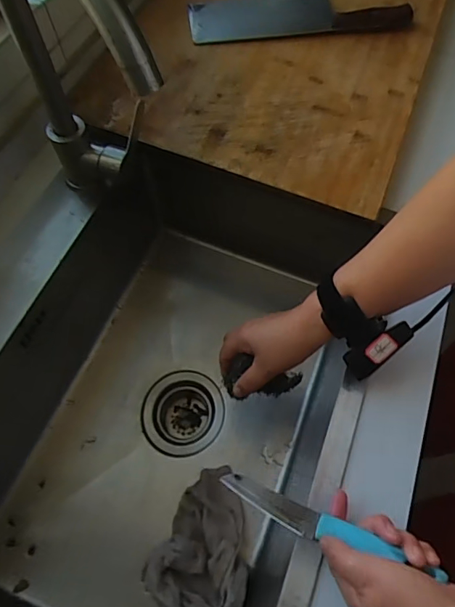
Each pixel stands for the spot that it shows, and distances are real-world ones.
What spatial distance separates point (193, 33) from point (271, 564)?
0.729 meters

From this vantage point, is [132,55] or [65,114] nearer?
[132,55]

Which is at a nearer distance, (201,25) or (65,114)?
(65,114)

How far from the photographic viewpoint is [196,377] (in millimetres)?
682

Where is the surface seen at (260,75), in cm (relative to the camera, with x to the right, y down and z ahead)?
(4.7, -32.1, 62.4)

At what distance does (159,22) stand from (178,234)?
0.324 m

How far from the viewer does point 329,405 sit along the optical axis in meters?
0.652

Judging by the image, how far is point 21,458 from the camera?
0.744m

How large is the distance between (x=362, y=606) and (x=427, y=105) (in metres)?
0.623

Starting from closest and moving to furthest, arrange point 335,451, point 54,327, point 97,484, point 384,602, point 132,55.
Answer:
point 132,55
point 384,602
point 335,451
point 97,484
point 54,327

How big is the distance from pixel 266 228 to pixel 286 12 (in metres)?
0.349

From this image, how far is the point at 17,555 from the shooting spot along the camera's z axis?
59.5cm

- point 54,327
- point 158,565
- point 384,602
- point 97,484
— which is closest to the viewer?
point 384,602

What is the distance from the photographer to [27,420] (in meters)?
0.754

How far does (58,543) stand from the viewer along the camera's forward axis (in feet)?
1.991

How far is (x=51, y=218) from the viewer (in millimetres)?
574

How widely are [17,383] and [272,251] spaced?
43.8 centimetres

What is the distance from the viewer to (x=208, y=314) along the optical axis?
3.111 ft

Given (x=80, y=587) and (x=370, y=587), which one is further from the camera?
(x=80, y=587)

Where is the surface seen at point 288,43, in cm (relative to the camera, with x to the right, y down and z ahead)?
(9.0, -38.5, 65.0)

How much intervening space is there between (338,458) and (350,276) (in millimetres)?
175

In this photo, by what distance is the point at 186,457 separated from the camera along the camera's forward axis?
25.19 inches

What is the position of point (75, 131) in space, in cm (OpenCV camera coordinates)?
(-16.8, -19.2, 51.0)
